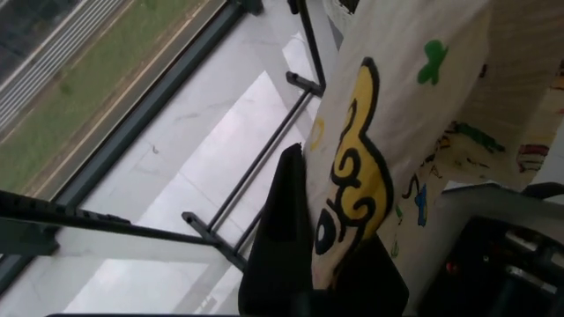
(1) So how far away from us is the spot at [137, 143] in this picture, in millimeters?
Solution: 1282
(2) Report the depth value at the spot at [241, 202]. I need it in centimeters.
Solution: 109.9
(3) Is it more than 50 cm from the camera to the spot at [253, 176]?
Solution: Yes
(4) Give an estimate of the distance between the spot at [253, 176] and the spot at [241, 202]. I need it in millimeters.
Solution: 112
